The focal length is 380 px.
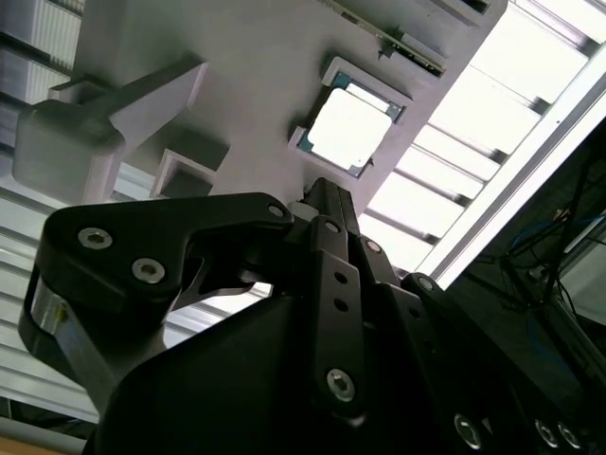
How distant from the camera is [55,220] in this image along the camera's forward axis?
76 mm

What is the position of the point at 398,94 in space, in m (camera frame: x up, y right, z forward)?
(0.079, 0.059, 0.227)

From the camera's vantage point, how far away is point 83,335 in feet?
0.230

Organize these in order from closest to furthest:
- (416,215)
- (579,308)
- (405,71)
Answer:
(405,71) → (416,215) → (579,308)

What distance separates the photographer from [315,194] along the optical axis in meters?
0.162

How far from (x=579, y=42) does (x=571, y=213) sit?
3.409ft

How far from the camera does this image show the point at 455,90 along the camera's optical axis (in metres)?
0.241

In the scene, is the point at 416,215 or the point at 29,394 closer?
the point at 416,215

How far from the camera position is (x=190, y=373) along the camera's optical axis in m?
0.063

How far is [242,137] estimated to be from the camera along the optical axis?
0.258 m

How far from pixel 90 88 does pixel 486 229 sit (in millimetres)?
299

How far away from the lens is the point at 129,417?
0.053 meters

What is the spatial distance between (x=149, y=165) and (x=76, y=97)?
6.4 cm

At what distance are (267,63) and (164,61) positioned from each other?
65mm

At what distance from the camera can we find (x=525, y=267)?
1260mm

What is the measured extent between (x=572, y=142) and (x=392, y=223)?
134 millimetres

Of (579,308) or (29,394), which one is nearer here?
(29,394)

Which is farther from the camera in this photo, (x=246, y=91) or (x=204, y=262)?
(x=246, y=91)

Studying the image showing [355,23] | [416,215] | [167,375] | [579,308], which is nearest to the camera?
[167,375]

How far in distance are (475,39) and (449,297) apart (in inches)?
6.86

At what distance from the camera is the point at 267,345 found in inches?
2.96

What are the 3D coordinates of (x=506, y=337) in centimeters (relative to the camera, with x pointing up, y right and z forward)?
(-45.9, 82.8, 150.7)

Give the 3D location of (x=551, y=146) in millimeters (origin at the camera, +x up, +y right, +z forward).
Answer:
(54, 174, 259)
